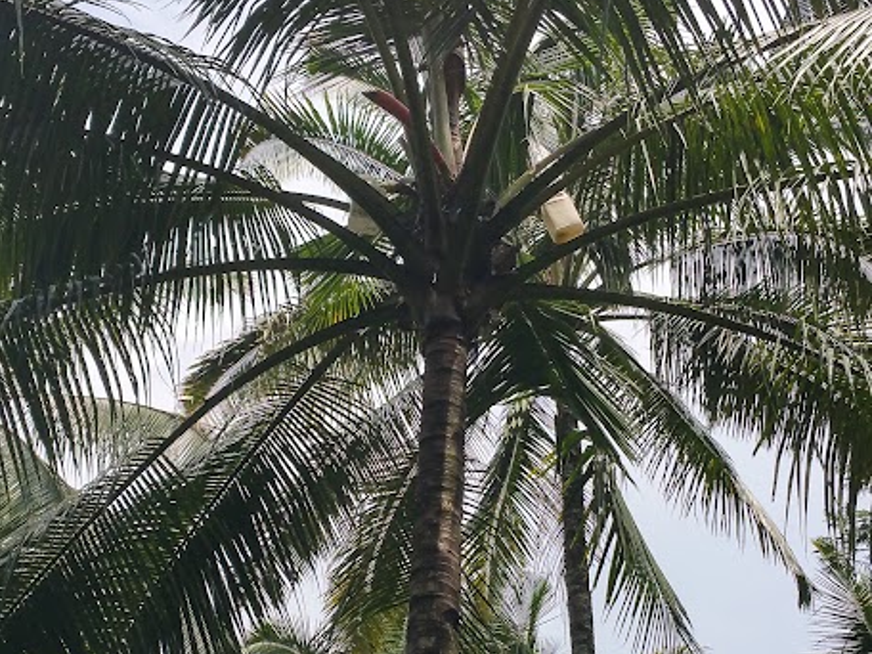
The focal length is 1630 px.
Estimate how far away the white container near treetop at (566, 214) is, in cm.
627.1
